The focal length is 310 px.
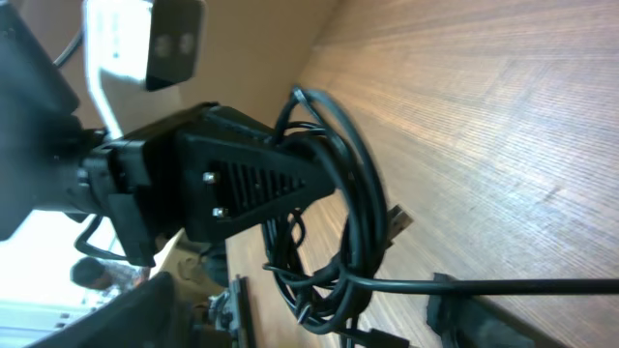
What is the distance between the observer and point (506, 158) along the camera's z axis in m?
0.245

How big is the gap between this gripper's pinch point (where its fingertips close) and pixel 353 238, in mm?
28

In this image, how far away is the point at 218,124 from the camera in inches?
6.51

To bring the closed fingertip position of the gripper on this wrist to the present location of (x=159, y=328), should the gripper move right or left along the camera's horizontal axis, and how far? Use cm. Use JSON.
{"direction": "left", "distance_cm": 3.9}

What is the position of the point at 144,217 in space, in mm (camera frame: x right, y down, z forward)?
(-75, 21, 145)

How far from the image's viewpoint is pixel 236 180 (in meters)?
0.155

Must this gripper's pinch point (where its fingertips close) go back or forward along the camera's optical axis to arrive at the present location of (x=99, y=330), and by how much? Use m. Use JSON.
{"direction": "back", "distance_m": 0.035}

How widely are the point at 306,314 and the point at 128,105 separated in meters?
0.129

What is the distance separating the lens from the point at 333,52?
2.195 ft

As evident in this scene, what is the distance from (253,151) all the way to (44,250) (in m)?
2.809

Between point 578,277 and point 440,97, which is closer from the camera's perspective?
point 578,277

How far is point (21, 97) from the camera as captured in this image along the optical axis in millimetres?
162

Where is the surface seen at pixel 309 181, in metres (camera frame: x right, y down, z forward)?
(0.002, 0.004, 0.149)

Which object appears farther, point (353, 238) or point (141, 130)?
point (141, 130)

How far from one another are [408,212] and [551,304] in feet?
0.451

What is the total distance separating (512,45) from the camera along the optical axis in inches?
11.18

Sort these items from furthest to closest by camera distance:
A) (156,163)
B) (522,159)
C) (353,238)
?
(522,159), (156,163), (353,238)

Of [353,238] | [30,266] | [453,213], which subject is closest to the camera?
[353,238]

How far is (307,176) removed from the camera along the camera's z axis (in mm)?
148

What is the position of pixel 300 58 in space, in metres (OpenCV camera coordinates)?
(-0.016, -0.305, 0.831)

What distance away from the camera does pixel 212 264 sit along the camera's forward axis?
6.875ft

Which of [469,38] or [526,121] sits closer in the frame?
[526,121]

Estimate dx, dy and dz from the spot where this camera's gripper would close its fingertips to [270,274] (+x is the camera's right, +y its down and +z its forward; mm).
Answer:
(-57, 126, 404)

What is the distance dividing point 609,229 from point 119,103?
0.269 m

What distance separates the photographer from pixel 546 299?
7.33 inches

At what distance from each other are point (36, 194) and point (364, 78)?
440 mm

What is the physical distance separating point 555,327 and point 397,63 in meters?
0.356
